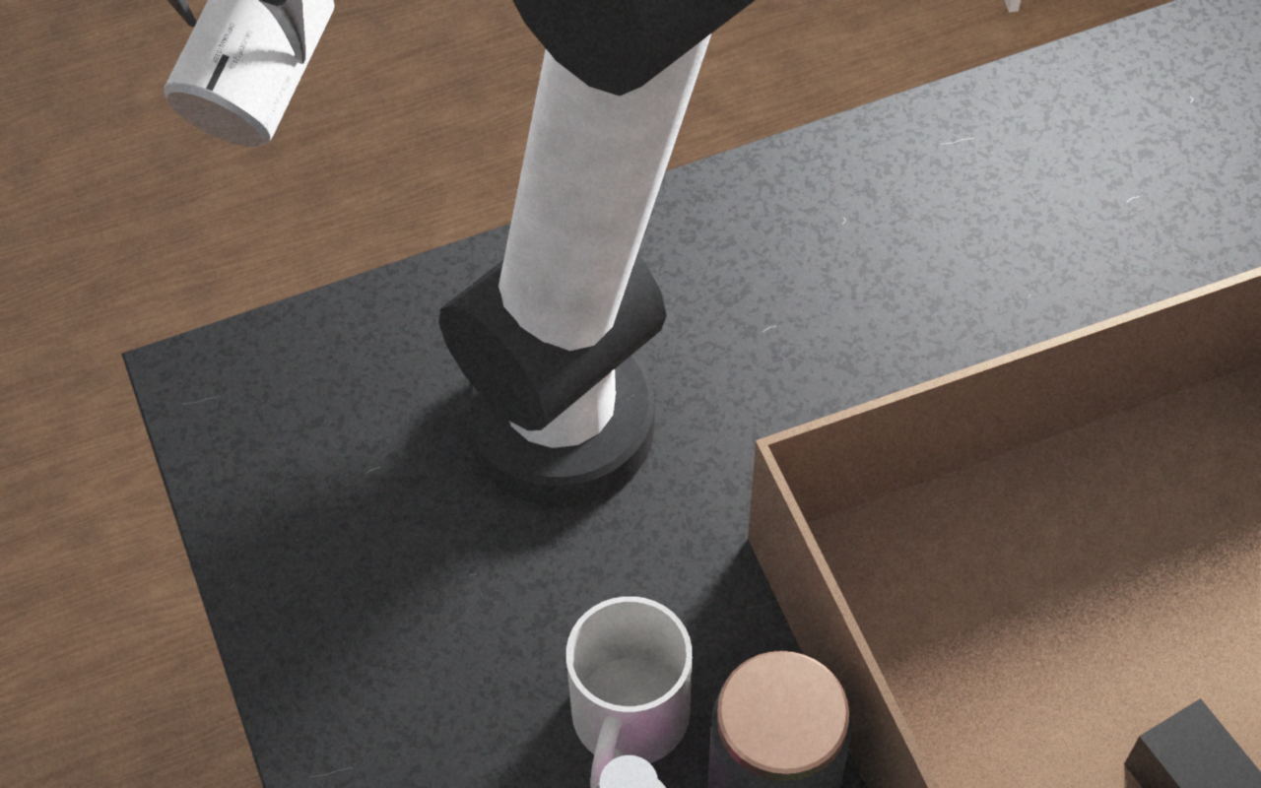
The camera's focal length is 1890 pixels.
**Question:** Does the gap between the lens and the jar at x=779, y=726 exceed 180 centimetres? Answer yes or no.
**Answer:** No.

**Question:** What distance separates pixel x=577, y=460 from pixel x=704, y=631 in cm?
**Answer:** It's about 13.4 centimetres.

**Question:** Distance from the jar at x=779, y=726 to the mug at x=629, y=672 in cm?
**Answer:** Close to 15.9 centimetres.

